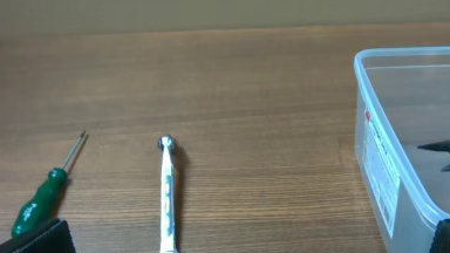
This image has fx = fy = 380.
> In a mirror-image copy of this picture, where would the green-handled screwdriver at (34,214) be relative to the wrench at (166,143): right or left?
right
> From the camera's view, would pushing the wrench at (166,143) on its left side make it slide toward the green-handled screwdriver at (34,214)?
no
